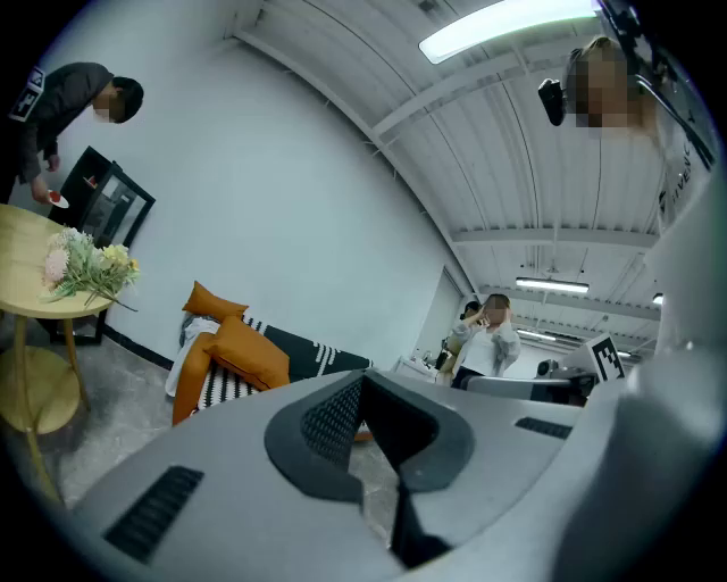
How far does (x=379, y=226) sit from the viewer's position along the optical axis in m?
1.743

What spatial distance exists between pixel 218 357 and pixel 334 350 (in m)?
1.004

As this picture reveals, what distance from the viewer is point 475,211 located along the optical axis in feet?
6.097

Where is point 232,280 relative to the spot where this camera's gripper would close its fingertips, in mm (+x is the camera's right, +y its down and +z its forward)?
(-910, -117, 907)

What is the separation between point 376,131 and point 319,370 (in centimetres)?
226.6

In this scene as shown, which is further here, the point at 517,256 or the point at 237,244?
the point at 517,256

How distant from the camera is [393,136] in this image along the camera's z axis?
1.397m

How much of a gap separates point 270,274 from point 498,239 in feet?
8.515

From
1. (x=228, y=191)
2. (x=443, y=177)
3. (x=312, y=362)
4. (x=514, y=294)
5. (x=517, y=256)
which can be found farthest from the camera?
(x=514, y=294)

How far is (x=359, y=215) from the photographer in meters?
1.585

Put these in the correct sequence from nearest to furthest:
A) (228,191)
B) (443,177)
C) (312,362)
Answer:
(228,191) → (312,362) → (443,177)

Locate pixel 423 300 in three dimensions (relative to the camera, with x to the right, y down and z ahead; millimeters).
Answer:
(853, 159, 2331)

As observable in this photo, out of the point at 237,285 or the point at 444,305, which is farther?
the point at 444,305

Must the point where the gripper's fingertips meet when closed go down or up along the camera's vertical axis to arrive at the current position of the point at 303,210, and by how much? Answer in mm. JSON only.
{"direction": "up", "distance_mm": 690}

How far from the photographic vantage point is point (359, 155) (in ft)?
4.945

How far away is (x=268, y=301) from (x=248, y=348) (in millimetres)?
515

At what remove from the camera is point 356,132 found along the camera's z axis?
145.2cm

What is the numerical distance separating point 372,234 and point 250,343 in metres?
1.420

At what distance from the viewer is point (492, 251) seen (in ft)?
7.545

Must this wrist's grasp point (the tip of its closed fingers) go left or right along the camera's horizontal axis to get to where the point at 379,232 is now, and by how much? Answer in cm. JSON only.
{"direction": "right", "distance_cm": 17.5}

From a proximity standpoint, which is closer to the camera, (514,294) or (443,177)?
(443,177)

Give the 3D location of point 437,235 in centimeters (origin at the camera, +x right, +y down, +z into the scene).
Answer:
(115.6, -82.4, 243.9)

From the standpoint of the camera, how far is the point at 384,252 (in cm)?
181.2

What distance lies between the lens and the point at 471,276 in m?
2.991

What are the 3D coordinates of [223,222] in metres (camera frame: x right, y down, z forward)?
(-0.954, -0.461, 0.935)

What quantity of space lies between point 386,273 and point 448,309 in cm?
206.9

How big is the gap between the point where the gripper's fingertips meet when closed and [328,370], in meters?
1.481
